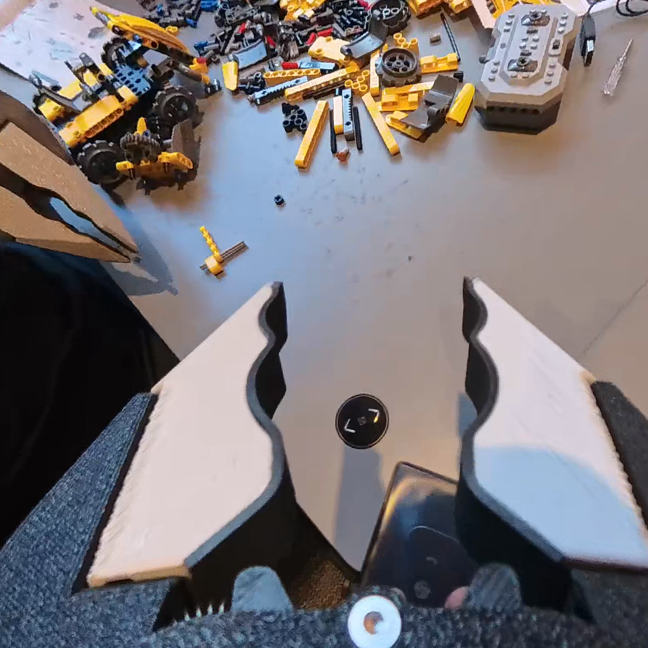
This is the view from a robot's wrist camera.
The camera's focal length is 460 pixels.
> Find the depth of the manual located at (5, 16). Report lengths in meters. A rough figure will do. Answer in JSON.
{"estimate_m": 0.61}
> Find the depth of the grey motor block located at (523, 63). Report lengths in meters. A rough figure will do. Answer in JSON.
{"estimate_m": 0.32}
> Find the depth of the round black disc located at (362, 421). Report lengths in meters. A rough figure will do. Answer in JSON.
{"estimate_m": 0.29}
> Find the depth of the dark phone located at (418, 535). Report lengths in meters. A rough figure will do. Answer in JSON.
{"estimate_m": 0.25}
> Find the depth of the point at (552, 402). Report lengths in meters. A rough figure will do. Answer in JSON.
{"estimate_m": 0.08}
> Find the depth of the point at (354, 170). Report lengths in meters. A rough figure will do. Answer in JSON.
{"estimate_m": 0.38}
